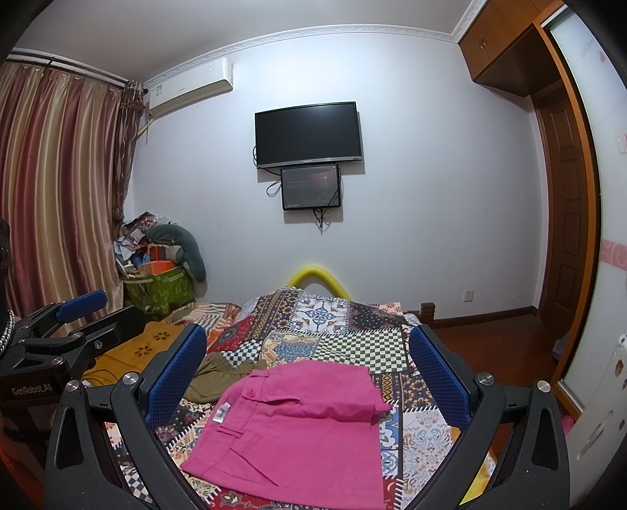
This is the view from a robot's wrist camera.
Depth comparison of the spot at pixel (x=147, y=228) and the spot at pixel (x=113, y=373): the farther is the spot at pixel (x=147, y=228).
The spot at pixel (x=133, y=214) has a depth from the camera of 1.88 m.
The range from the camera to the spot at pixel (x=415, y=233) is 1.60 m.
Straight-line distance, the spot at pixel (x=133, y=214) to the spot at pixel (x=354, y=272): 2.09 m.
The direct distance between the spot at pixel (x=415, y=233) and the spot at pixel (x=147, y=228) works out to 2.14 m.
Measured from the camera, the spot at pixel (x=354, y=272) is 1.72 m away.
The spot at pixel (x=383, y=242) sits 1.65 m from the camera.
